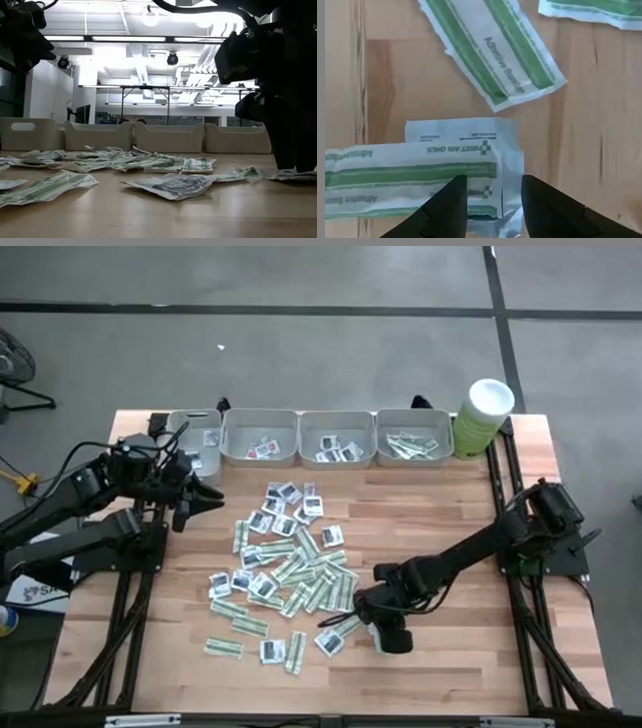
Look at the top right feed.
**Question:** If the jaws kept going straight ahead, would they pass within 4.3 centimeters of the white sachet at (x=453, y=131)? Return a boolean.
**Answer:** True

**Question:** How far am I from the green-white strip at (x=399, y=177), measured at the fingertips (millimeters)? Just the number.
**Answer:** 44

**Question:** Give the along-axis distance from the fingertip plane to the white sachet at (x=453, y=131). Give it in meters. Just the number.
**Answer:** 0.007

